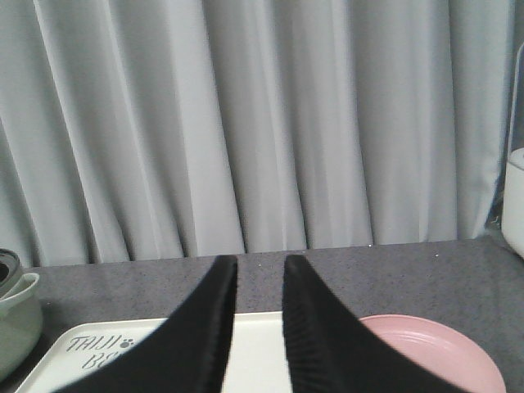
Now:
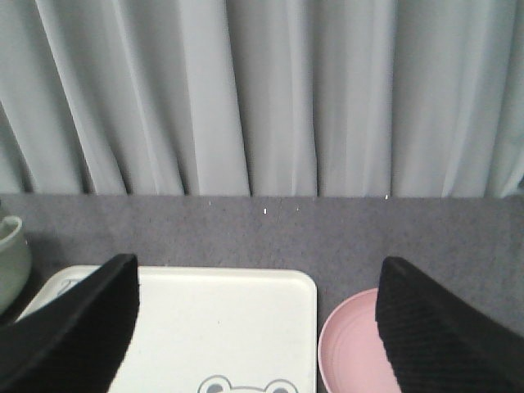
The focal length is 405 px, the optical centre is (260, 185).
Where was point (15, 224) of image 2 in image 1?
[32, 280]
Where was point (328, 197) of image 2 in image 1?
[317, 249]
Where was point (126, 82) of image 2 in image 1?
[131, 157]
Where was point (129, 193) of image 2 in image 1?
[132, 260]
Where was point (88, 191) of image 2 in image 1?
[94, 262]
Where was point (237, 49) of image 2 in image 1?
[226, 123]
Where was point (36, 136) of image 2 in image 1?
[48, 211]
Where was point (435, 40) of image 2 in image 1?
[391, 106]
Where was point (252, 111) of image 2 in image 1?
[242, 175]
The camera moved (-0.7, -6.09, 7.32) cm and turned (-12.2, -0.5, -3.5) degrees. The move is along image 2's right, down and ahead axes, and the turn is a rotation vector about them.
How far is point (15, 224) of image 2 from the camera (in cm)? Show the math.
Same point in image 1: (32, 280)
Lens distortion: small
With the camera's turn undone = (32, 280) rotated by (12.2, 0.5, 3.5) degrees = (39, 178)
Disparity in y = 178 − 224 = -46 px
Pixels from centre = 178 − 185 = -7 px
Depth = (focal length × move down − pixels from centre × move ahead) ÷ disparity = (405 × (-6.09) − (-7) × 7.32) ÷ (-46) = (-2466.45 − (-51.24)) ÷ (-46) = -2415.21 ÷ (-46) = 52.5 cm
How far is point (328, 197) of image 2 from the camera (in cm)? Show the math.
Same point in image 1: (317, 249)
Lens distortion: small
With the camera's turn undone = (317, 249) rotated by (12.2, 0.5, 3.5) degrees = (319, 166)
Disparity in y = 166 − 197 = -31 px
Pixels from centre = 166 − 185 = -19 px
Depth = (focal length × move down − pixels from centre × move ahead) ÷ disparity = (405 × (-6.09) − (-19) × 7.32) ÷ (-31) = (-2466.45 − (-139.08)) ÷ (-31) = -2327.37 ÷ (-31) = 75.1 cm
